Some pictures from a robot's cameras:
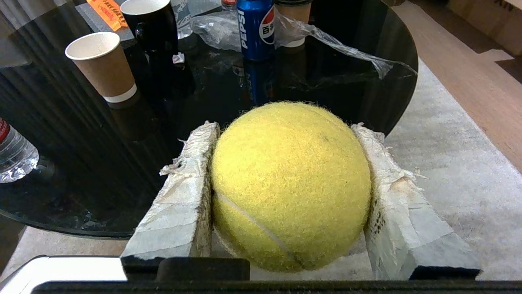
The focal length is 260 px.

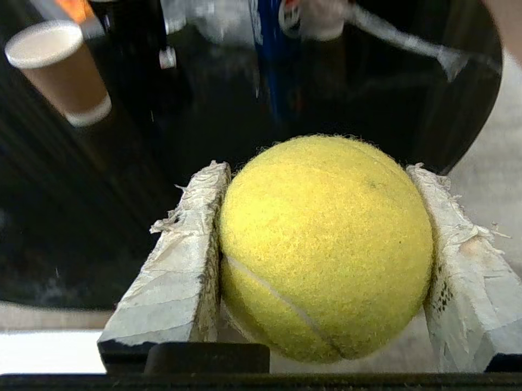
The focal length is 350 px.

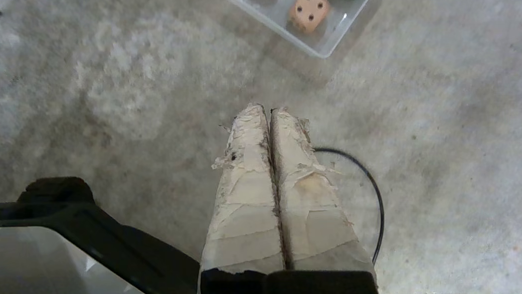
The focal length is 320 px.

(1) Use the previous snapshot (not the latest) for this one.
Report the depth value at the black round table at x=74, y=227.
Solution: 36.3cm.
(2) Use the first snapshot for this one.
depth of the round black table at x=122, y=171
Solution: 36.1cm.
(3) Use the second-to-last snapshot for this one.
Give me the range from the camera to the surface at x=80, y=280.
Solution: 32.5cm.
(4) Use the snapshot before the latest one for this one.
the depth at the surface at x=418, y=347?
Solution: 62.6cm.
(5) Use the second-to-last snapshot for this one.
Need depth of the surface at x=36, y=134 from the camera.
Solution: 45.9cm.
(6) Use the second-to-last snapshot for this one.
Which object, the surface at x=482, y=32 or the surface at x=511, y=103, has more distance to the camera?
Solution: The surface at x=511, y=103.
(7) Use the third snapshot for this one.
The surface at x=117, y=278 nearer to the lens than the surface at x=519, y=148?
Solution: Yes.
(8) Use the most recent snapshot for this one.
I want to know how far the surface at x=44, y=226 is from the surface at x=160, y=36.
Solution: 34.0cm.
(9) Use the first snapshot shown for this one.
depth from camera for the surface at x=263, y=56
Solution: 50.2cm.
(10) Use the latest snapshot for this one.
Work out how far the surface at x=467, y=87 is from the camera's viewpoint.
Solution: 53.7cm.
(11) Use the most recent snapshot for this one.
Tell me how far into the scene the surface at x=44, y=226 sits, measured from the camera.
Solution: 30.7cm.
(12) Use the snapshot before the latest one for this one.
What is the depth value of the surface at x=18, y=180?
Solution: 41.4cm.
